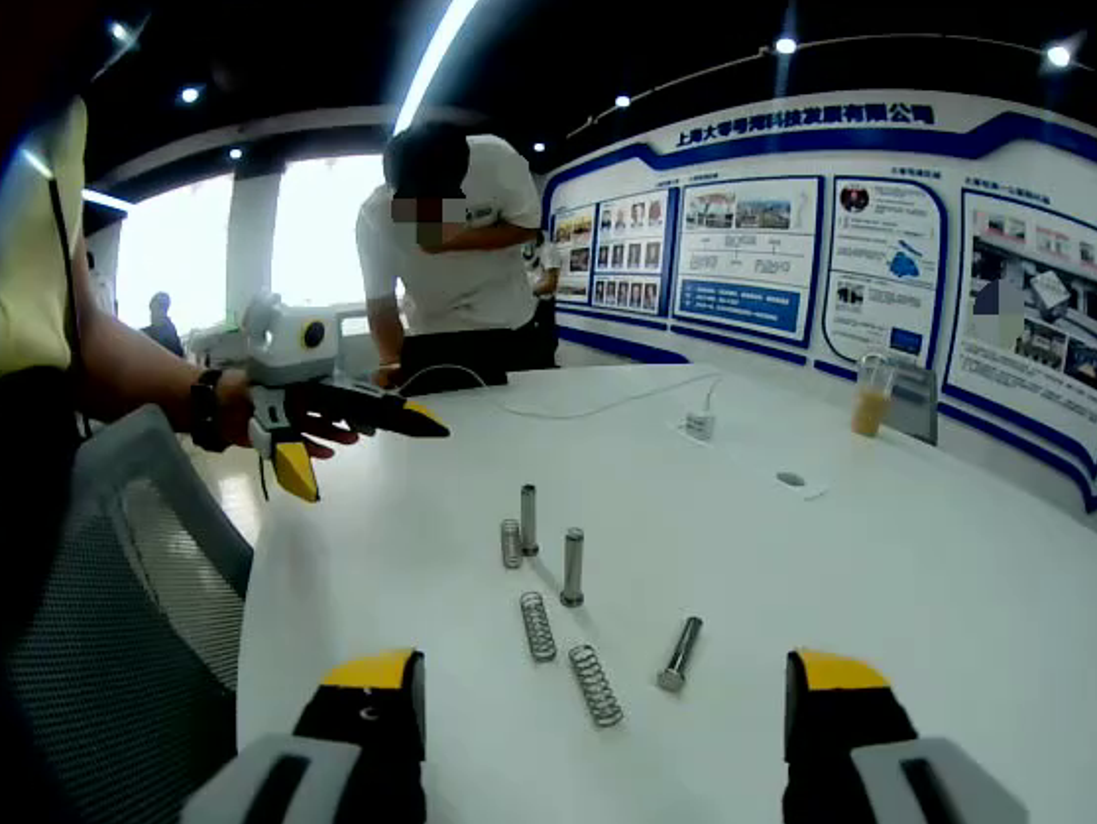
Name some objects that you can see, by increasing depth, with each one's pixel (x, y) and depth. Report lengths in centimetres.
1. metal spring: [604, 708], 19.8 cm
2. metal bolt: [671, 679], 21.2 cm
3. metal spring: [541, 644], 23.6 cm
4. metal bolt: [573, 596], 27.5 cm
5. metal spring: [510, 528], 33.8 cm
6. white power adapter: [698, 425], 60.8 cm
7. plastic drink cup: [875, 372], 70.8 cm
8. gray mesh chair: [913, 412], 151.3 cm

